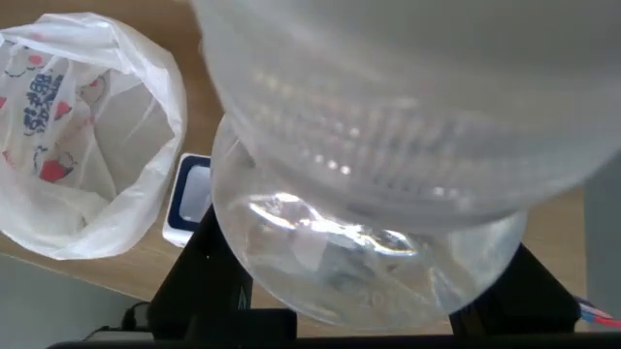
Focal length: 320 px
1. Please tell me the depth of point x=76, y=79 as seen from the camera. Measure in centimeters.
46.3 cm
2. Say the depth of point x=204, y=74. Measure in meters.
0.515 m
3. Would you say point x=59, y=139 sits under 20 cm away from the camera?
no
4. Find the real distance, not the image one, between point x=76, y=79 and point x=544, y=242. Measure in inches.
27.7 in
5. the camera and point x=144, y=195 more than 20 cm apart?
yes
